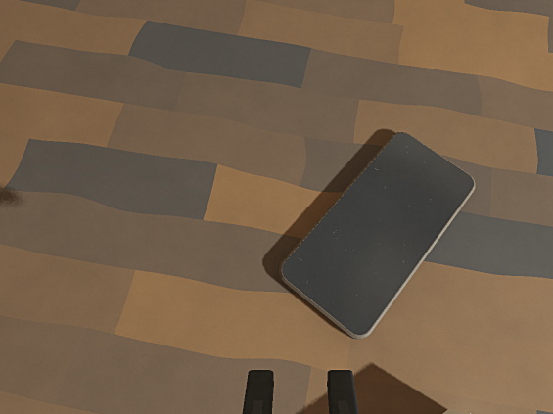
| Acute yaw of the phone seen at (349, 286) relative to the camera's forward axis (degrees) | 41 |
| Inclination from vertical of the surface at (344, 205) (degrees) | 90 |
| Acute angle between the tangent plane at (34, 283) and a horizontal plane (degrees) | 0 |
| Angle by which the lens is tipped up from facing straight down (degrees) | 25 |
